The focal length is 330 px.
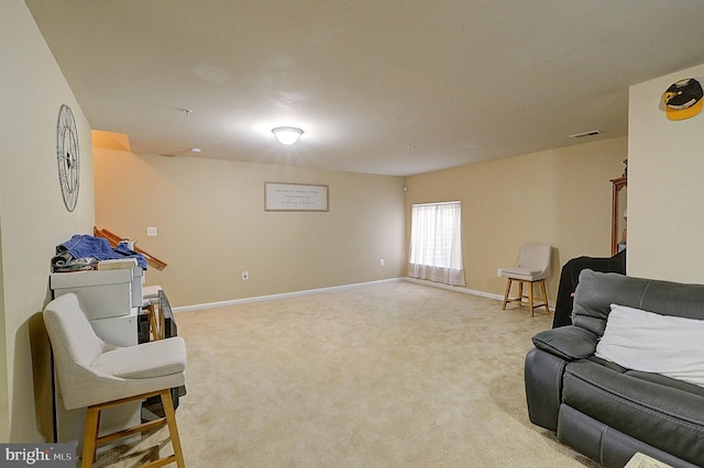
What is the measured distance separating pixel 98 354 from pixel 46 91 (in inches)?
56.3

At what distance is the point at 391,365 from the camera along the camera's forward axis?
9.49ft

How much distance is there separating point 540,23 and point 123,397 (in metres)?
2.67

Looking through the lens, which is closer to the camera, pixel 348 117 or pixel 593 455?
pixel 593 455

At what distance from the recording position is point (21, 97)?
1386mm

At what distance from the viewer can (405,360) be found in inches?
117

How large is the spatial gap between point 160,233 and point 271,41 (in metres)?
3.71

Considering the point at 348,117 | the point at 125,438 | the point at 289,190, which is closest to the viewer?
the point at 125,438

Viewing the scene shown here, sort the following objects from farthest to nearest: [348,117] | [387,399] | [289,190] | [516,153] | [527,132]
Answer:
[289,190] > [516,153] > [527,132] > [348,117] > [387,399]

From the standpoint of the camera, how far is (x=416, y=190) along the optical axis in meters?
6.68

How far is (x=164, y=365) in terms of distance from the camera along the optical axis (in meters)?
1.58

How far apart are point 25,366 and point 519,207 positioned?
530cm

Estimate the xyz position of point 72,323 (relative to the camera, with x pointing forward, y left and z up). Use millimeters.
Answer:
(1537, 1312, -420)

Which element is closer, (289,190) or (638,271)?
(638,271)

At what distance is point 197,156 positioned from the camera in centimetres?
469

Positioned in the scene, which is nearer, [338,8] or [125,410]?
[338,8]

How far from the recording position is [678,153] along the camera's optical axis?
2.19 m

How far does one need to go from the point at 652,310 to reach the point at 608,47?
60.7 inches

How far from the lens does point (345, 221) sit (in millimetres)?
6164

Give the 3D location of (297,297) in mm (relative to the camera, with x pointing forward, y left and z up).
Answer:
(5520, 916, -1064)

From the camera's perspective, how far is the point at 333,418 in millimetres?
2133

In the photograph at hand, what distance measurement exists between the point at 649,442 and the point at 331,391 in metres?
1.80

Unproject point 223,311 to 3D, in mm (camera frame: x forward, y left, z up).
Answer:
(4668, 1824, -1104)
